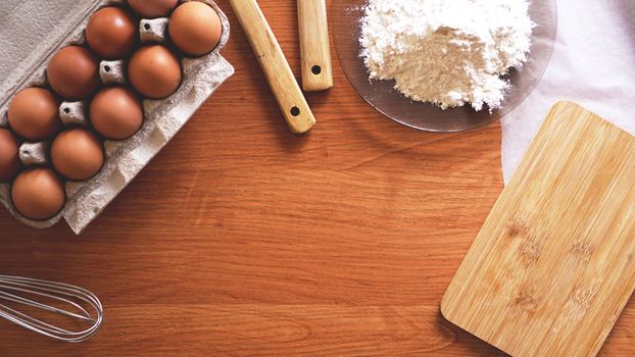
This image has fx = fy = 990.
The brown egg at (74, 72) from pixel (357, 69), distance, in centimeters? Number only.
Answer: 25.3
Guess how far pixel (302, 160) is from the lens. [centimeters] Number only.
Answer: 92.8
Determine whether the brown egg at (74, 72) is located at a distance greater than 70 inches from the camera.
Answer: nope
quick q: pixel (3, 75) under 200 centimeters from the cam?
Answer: yep
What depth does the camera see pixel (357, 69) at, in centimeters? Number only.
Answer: 90.2
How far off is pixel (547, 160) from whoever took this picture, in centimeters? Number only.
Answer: 91.3
